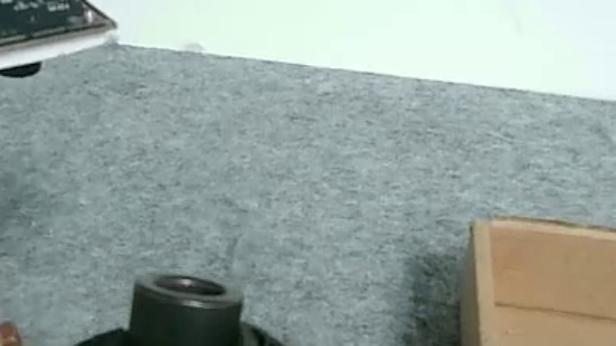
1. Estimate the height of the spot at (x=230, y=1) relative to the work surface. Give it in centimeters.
Around 3.7 centimeters
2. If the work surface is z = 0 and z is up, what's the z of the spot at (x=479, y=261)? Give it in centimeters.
Around 3.8 centimeters
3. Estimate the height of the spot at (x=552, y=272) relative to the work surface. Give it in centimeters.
Around 2.1 centimeters
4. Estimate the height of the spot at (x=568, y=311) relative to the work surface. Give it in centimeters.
Around 0.0 centimeters
